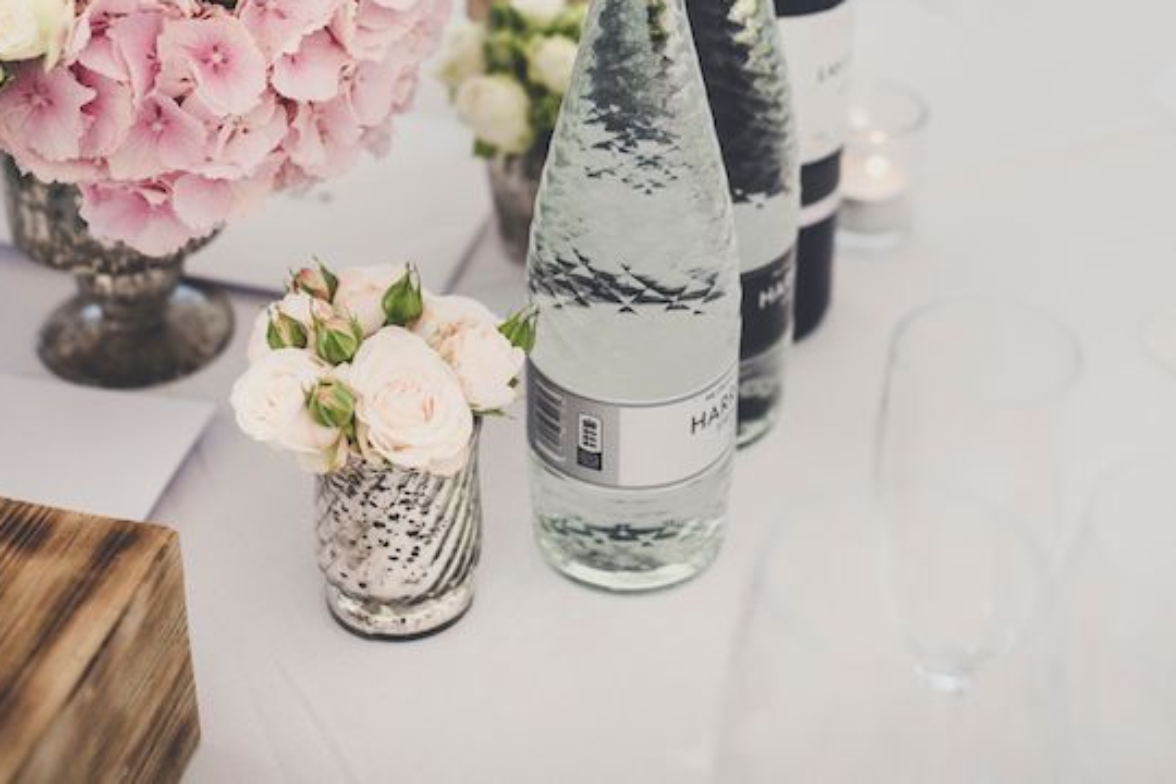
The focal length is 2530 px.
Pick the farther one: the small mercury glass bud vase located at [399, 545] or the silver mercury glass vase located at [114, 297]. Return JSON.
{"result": "silver mercury glass vase"}
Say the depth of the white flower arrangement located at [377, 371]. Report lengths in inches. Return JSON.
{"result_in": 38.2}
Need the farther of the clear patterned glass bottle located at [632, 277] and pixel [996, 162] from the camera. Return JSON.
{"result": "pixel [996, 162]"}
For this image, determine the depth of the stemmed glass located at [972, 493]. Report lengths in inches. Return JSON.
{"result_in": 36.6}
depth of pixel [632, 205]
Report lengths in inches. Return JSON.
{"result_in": 40.1}
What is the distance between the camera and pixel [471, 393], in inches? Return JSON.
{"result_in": 38.5}
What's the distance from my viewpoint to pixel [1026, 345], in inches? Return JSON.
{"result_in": 40.1}
